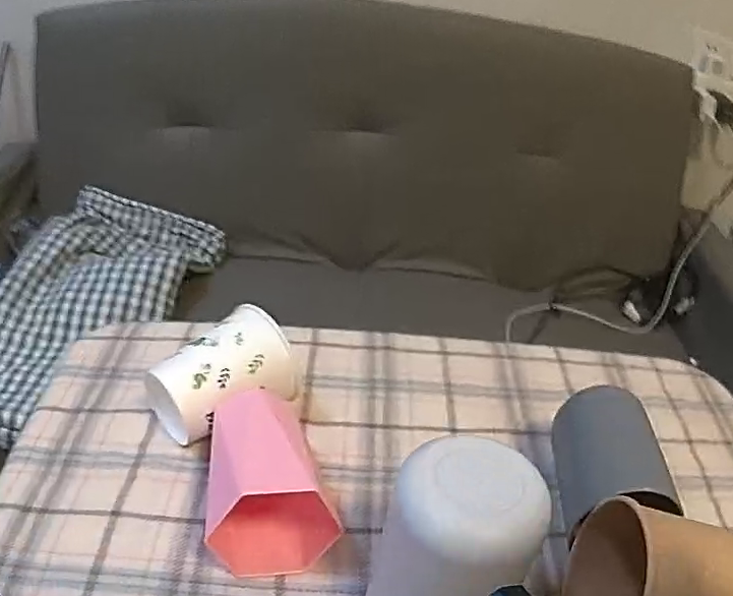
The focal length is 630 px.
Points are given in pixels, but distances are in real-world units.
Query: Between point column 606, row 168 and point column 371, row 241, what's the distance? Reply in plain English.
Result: It's about 43.6 centimeters.
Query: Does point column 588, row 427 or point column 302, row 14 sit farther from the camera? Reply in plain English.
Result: Point column 302, row 14, it's more distant.
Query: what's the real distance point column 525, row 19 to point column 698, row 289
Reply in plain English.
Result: Roughly 54.5 centimeters.
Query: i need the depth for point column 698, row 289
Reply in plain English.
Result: Somewhere near 98.8 centimeters.
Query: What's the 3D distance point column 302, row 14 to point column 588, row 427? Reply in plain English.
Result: Best guess: 82.4 centimeters.
